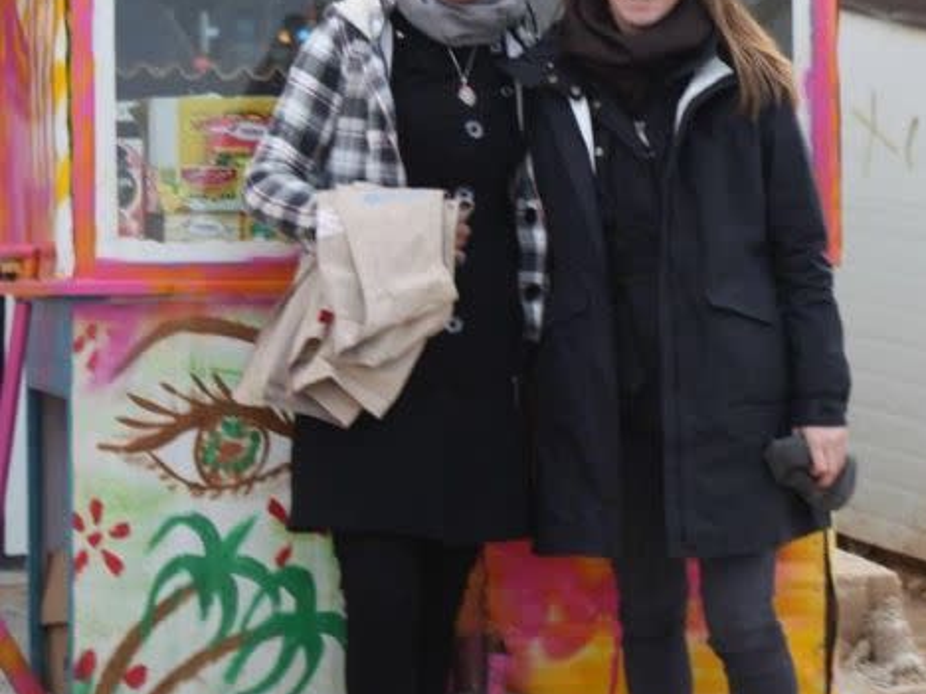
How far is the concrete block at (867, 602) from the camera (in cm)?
763.3
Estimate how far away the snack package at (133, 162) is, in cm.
529.7
